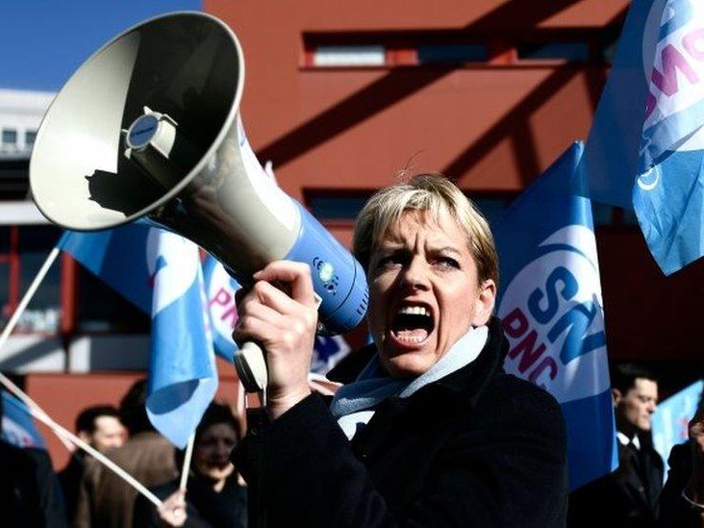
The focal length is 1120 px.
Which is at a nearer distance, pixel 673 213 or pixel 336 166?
pixel 673 213

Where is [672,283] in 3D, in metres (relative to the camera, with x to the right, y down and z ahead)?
(3.58, 0.21, 12.49)

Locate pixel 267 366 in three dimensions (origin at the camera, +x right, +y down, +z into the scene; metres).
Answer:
(-0.11, 0.14, 1.52)

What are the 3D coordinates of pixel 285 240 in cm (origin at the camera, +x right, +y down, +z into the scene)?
(-10, -3, 168)

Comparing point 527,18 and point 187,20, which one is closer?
point 187,20

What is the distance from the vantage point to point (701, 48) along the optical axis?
3682mm

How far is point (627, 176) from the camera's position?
3773 mm

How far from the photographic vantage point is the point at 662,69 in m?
3.71

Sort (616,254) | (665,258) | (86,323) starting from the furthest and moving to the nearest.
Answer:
1. (86,323)
2. (616,254)
3. (665,258)

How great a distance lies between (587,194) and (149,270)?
97.3 inches

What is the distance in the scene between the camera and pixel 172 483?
16.6 feet

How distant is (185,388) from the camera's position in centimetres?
532

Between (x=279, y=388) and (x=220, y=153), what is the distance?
33 cm

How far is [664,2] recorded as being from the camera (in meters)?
3.79

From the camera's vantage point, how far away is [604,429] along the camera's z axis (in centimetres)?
384

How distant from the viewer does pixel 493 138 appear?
13166mm

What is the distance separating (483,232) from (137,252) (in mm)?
4062

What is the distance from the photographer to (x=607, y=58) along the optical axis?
13.2 meters

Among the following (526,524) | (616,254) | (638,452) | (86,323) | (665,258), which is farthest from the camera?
(86,323)

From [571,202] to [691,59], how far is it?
0.72 m

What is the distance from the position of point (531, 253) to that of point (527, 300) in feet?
0.64

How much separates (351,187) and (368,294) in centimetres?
1145
